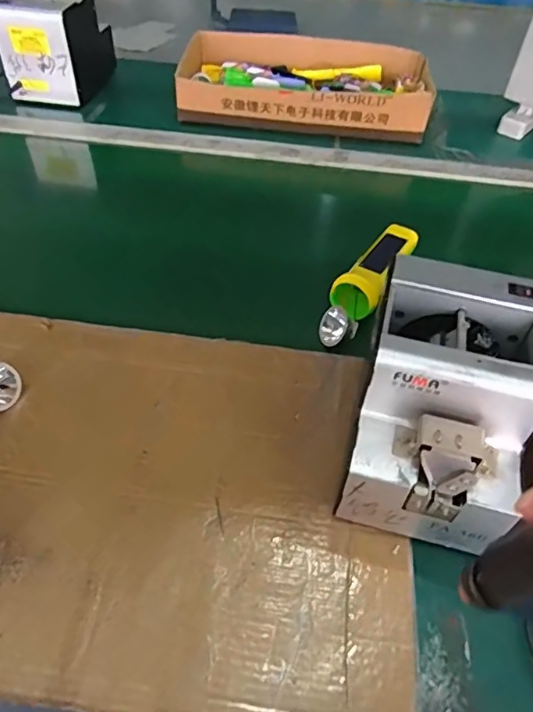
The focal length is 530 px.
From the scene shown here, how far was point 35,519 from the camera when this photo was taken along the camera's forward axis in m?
0.435

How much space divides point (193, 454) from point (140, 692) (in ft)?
0.603

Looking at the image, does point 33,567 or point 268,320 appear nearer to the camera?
point 33,567

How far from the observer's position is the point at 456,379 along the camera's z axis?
0.367m

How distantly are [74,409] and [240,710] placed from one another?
288 millimetres

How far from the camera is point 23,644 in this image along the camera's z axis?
371 mm

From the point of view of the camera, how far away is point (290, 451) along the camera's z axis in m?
0.482

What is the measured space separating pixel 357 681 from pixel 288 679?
48mm

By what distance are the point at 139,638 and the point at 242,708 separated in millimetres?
85

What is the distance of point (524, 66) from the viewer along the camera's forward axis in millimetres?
874

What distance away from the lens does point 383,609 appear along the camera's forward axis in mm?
396

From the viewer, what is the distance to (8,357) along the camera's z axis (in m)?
0.537

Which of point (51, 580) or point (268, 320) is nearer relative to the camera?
point (51, 580)

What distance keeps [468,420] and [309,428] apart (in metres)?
0.154

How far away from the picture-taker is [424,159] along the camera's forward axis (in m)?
0.847

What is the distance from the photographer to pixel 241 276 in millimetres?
1294

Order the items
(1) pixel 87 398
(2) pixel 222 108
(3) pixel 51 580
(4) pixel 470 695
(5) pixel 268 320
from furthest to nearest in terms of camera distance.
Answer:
(5) pixel 268 320 → (2) pixel 222 108 → (1) pixel 87 398 → (3) pixel 51 580 → (4) pixel 470 695

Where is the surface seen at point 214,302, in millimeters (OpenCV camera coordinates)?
(-135, -137, 1374)

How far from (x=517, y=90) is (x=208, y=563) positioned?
911mm

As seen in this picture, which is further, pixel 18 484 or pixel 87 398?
pixel 87 398

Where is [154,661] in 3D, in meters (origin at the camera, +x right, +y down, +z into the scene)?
(-0.078, 0.212, 0.370)

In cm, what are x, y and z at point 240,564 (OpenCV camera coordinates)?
(-2.0, 16.2, 41.5)

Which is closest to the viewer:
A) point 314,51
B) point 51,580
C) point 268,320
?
point 51,580
